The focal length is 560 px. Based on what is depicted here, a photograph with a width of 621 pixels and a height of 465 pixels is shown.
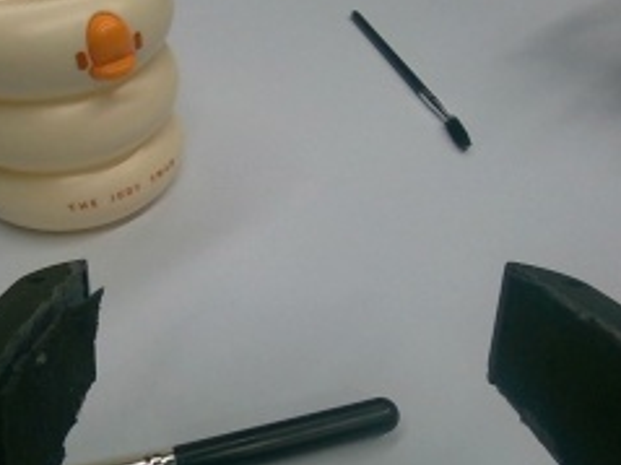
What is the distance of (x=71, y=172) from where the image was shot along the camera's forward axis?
0.214 meters

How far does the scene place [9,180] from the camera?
0.211 m

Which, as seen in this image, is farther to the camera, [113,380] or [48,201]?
[48,201]

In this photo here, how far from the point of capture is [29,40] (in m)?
0.174

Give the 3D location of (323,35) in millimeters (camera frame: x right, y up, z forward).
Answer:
(8, 137, 402)

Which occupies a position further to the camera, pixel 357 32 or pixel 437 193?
pixel 357 32

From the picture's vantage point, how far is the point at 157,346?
0.201 metres

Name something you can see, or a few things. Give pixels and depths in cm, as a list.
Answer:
- thick black brush (240, 448): 16.9 cm

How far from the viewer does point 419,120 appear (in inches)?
13.08

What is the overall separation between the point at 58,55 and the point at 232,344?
117mm

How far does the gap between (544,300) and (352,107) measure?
0.261 m

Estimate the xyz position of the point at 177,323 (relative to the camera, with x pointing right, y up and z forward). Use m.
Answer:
(-0.051, -0.035, 0.210)

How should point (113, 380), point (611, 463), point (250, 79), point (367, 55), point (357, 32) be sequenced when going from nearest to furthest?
point (611, 463)
point (113, 380)
point (250, 79)
point (367, 55)
point (357, 32)

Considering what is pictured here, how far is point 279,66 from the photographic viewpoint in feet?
1.198

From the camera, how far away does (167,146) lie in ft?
0.802

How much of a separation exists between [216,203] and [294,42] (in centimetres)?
17.5

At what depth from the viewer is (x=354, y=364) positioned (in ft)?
0.677

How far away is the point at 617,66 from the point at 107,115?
0.349 meters
